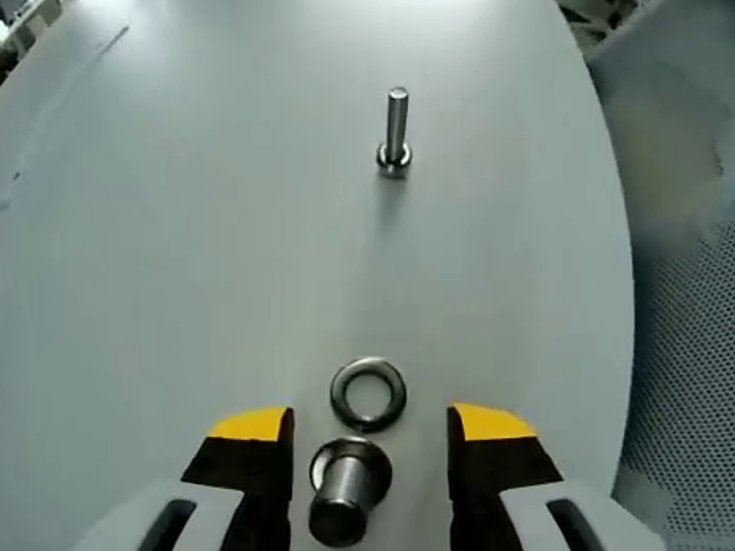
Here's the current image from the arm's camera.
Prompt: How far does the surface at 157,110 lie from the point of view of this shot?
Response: about 8.5 in

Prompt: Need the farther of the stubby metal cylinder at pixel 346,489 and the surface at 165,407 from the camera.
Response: the surface at 165,407

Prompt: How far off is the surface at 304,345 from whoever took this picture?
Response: about 6.4 in

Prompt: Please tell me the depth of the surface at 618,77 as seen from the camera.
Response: about 8.0 in

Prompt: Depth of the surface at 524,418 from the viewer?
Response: about 5.8 in

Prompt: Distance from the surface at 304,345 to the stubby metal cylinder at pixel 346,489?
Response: about 3.1 in

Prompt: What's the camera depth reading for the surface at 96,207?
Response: about 7.5 in

